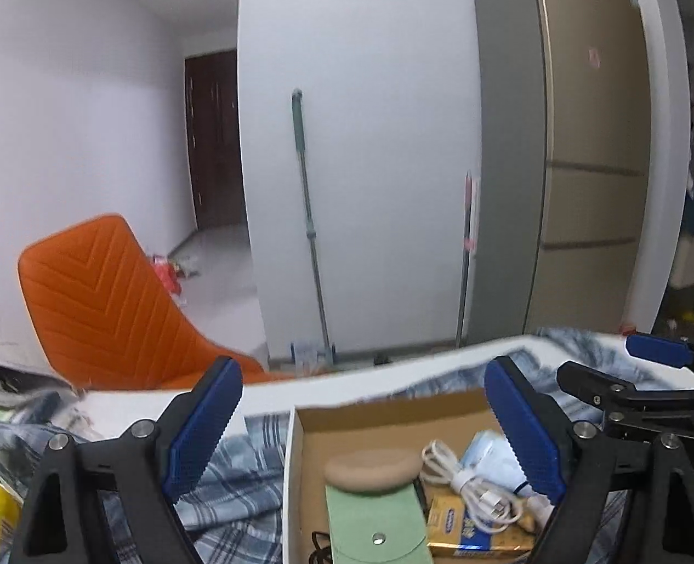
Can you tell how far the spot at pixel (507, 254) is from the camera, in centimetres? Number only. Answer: 112.1
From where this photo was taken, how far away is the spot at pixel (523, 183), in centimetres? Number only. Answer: 95.3
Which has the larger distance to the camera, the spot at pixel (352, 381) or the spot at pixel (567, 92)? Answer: spot at pixel (567, 92)
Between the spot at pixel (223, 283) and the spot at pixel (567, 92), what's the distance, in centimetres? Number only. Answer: 251.7
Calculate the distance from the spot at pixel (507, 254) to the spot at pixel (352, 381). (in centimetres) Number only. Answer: 94.1
